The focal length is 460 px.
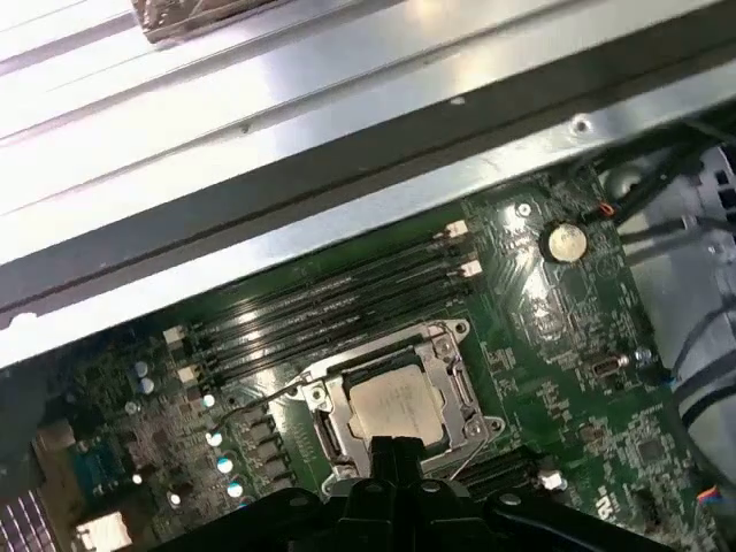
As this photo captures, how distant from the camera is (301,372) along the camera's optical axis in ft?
0.789

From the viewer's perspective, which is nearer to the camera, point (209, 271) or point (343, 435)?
point (209, 271)

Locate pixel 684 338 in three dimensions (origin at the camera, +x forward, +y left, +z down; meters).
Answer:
(0.259, -0.183, 0.032)

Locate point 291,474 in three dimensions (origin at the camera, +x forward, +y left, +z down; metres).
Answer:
(0.242, 0.040, 0.102)

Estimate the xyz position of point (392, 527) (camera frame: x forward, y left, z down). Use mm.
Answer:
(96, -6, 52)

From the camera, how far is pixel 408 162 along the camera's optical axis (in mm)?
89

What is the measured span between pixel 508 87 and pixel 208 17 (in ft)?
0.755

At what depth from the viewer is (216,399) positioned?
23.8cm

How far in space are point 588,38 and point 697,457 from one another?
0.240 m

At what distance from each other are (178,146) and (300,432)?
17.5cm

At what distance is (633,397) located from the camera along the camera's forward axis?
0.806 feet

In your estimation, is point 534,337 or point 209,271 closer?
point 209,271

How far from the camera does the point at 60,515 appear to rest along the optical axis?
21.2 cm

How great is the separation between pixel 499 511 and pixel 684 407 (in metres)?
0.212

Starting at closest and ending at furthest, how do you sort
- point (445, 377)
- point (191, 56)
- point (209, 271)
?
point (209, 271), point (445, 377), point (191, 56)

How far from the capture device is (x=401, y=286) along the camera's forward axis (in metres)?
0.238

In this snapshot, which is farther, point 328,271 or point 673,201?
point 673,201

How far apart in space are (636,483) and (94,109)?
0.367 m

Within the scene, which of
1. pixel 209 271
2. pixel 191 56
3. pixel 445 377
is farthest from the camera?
pixel 191 56

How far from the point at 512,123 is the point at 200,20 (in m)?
0.234

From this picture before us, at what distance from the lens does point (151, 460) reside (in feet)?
0.792

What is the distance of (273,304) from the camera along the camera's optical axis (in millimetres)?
239

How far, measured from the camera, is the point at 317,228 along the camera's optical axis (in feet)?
0.293
